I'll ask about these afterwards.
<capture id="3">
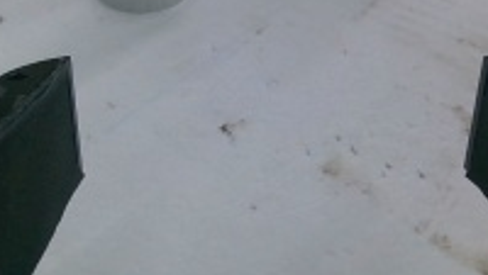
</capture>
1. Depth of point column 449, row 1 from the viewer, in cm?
Roughly 32.7 centimeters.
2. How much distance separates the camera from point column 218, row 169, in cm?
Roughly 23.3 centimeters.
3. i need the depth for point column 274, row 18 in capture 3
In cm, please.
Roughly 30.7 centimeters.
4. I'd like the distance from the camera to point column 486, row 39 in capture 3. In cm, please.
Roughly 30.1 centimeters.
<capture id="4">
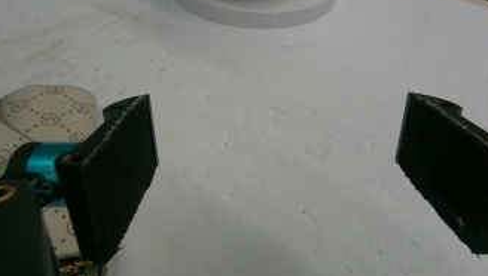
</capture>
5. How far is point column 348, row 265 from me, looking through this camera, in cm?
Roughly 14.4 centimeters.
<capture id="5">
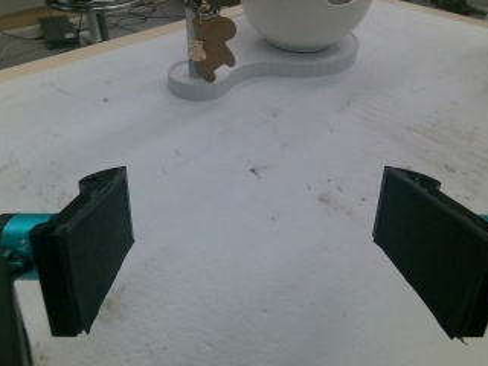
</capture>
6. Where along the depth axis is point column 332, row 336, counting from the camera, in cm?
Roughly 15.5 centimeters.
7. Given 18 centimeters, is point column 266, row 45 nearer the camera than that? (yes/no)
No.
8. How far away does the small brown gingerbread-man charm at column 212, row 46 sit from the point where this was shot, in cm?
Roughly 27.3 centimeters.
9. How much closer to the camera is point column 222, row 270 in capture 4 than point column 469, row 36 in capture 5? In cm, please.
34.7 centimeters.
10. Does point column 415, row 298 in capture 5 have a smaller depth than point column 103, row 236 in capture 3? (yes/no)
Yes.
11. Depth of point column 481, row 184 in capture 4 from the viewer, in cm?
Roughly 7.5 centimeters.
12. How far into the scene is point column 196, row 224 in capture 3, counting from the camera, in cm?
Roughly 21.4 centimeters.
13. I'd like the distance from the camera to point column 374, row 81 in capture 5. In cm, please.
Roughly 35.7 centimeters.
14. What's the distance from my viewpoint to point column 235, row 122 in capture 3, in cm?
Roughly 25.1 centimeters.
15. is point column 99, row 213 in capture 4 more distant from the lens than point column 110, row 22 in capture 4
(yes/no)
No.
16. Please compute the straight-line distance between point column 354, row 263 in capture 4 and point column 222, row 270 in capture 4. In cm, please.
Roughly 5.9 centimeters.
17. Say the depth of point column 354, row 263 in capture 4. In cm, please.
Roughly 14.5 centimeters.
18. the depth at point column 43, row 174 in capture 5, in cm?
Roughly 21.5 centimeters.
